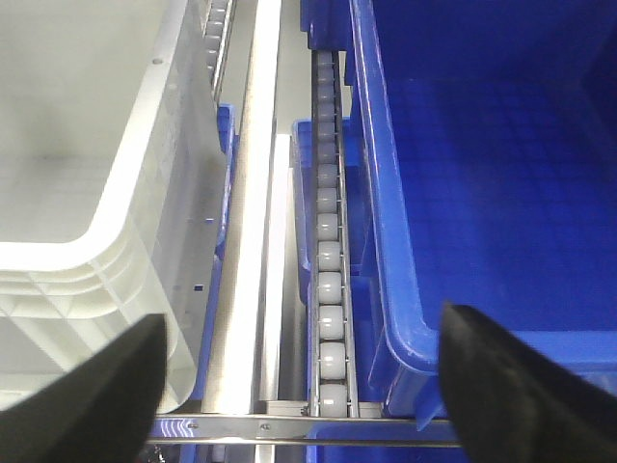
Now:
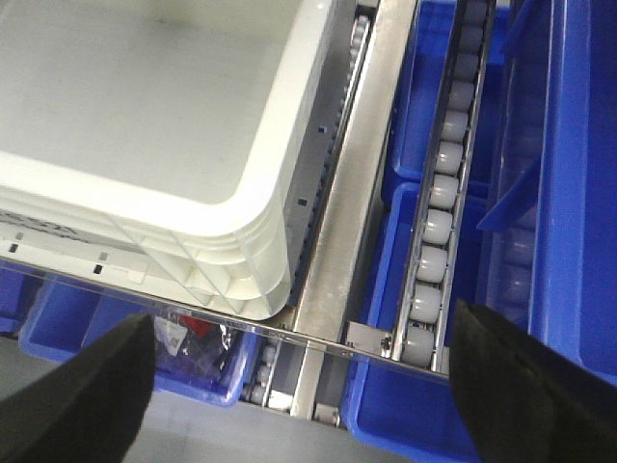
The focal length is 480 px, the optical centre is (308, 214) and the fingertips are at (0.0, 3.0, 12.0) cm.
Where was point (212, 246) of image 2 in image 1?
[74, 288]
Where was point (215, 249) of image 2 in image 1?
[79, 293]
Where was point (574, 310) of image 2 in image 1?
[413, 295]
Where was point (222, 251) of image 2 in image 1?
[87, 296]
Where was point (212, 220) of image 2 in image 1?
[67, 257]
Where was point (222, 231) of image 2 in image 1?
[77, 263]
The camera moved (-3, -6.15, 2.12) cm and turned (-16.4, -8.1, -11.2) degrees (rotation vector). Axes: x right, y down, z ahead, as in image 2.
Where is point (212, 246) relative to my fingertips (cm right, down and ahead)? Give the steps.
Same point in image 1: (74, 288)
Lens distortion: small
With the camera's turn undone = (74, 288) rotated by (16.4, 8.1, 11.2) degrees = (155, 112)
Parallax in y = 112 - 246 = -134 px
Pixels from centre = 112 - 214 = -102 px
Depth = (focal length · move down - pixels from centre · move ahead) / parallax = (480 · (-6.15) - (-102) · 2.12) / (-134) = (-2952 - (-216.24)) / (-134) = -2735.76 / (-134) = 20.4 cm
Right of the camera = (x - centre x) · depth / focal length = (212 - 308) · 20.4 / 480 = -4.1 cm
Down from the camera = (y - centre y) · depth / focal length = (246 - 214) · 20.4 / 480 = 1.4 cm
Offset = (right, down, depth) - fingertips = (-4.1, 1.4, 20.4) - (0.0, 3.0, 12.0) = (-4.1, -1.6, 8.4) cm
Between the fingers? no
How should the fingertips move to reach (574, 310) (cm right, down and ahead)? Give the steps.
Same point in image 1: (413, 295)
Lens distortion: small
With the camera's turn undone = (413, 295) rotated by (16.4, 8.1, 11.2) degrees = (480, 184)
Parallax in y = 184 - 310 = -126 px
Pixels from centre = 184 - 214 = -30 px
Depth = (focal length · move down - pixels from centre · move ahead) / parallax = (480 · (-6.15) - (-30) · 2.12) / (-126) = (-2952 - (-63.6)) / (-126) = -2888.4 / (-126) = 22.9 cm
Right of the camera ≈ 12.5 cm
Down from the camera ≈ 4.5 cm
Offset = (right, down, depth) - fingertips = (12.5, 4.5, 22.9) - (0.0, 3.0, 12.0) = (12.5, 1.5, 10.9) cm
Between the fingers? no
